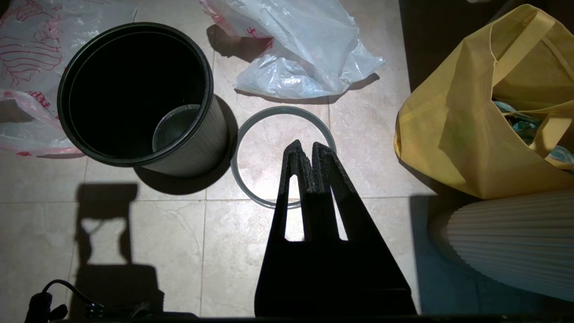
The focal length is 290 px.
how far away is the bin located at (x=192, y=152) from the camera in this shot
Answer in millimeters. Looks like 524 millimeters.
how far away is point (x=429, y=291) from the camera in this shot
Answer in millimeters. Looks like 632 millimeters.
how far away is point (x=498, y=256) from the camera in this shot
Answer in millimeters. Looks like 447 millimeters.
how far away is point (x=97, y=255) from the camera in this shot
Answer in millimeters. Looks like 666 millimeters.
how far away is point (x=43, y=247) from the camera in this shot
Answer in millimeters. Looks like 672 millimeters.
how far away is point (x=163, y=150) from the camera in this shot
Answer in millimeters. Looks like 442 millimeters.
